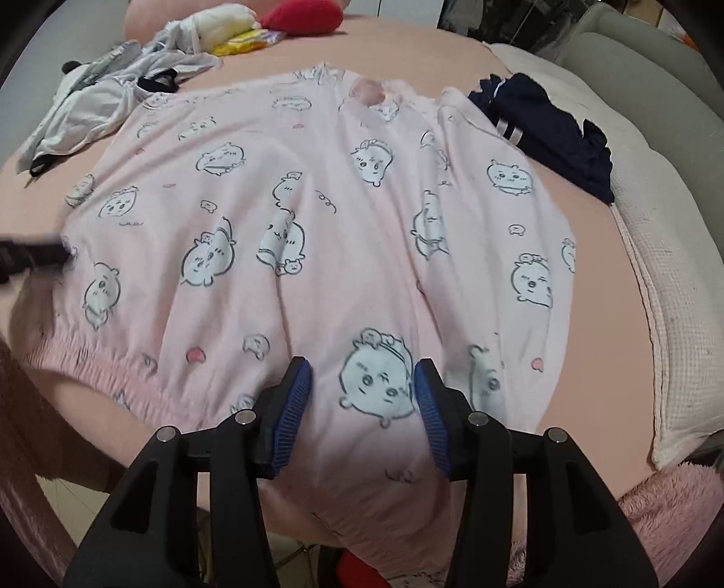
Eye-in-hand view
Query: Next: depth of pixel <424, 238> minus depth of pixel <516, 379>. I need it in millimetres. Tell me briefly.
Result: 20 mm more distance.
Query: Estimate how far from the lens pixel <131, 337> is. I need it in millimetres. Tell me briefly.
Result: Looks like 99 mm.
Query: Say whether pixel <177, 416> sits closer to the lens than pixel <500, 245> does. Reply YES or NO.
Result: YES
